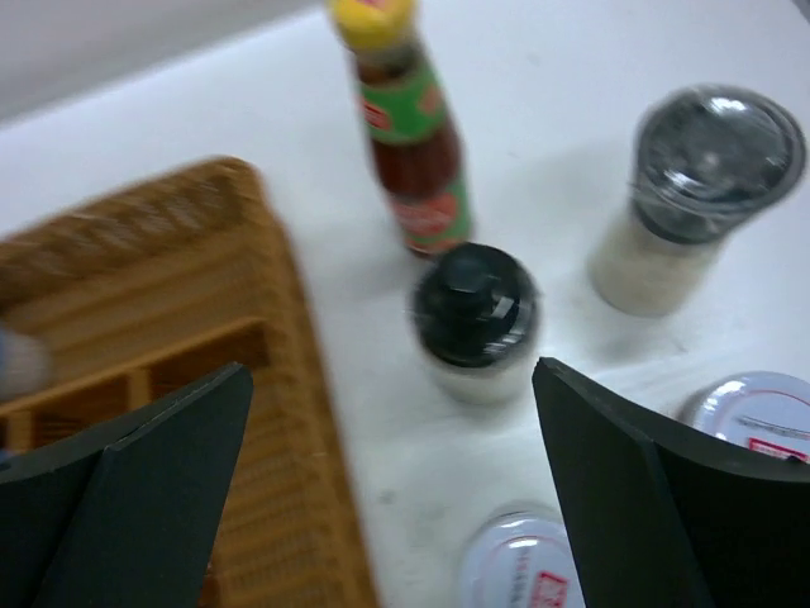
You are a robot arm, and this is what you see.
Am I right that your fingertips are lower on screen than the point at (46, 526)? No.
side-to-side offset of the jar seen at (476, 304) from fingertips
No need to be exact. Right by 33mm.
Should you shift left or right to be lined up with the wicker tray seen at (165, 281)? Left.
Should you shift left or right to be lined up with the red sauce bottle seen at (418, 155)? Right.
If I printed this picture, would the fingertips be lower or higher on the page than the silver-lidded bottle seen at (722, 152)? Lower.
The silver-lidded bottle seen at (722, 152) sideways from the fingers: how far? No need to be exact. Right by 132mm.
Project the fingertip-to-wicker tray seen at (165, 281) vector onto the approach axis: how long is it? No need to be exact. Around 179mm.
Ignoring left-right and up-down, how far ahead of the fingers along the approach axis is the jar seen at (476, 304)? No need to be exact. Around 50mm.
